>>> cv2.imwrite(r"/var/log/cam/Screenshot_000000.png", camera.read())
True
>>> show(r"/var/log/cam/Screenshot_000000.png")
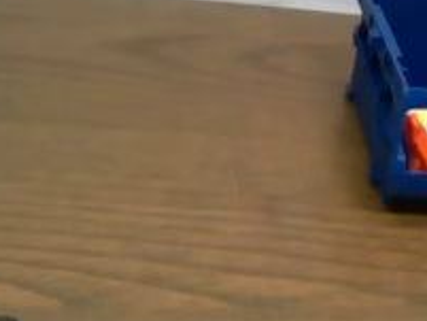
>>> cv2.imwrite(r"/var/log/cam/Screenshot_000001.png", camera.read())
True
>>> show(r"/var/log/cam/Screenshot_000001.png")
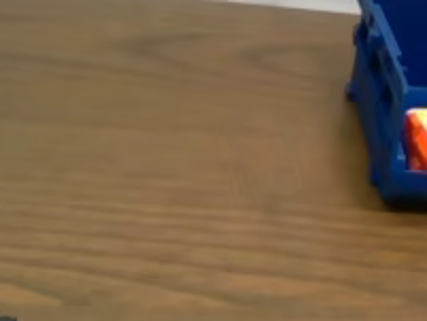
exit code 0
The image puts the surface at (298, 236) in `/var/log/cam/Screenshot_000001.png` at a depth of 37.1 cm.
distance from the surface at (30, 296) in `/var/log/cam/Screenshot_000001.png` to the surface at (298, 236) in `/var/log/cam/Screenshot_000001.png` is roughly 13.2 cm
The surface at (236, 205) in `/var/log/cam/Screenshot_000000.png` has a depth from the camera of 39.1 cm.
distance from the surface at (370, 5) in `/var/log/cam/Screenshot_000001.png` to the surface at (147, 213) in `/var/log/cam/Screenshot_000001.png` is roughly 18.8 cm
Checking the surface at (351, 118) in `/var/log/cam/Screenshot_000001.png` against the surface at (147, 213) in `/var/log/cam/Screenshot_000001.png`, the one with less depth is the surface at (147, 213) in `/var/log/cam/Screenshot_000001.png`.
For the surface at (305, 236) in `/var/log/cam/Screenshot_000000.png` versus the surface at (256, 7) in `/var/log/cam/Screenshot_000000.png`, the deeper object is the surface at (256, 7) in `/var/log/cam/Screenshot_000000.png`.
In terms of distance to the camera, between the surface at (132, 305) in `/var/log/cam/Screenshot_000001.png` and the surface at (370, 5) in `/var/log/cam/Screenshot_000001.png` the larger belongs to the surface at (370, 5) in `/var/log/cam/Screenshot_000001.png`.
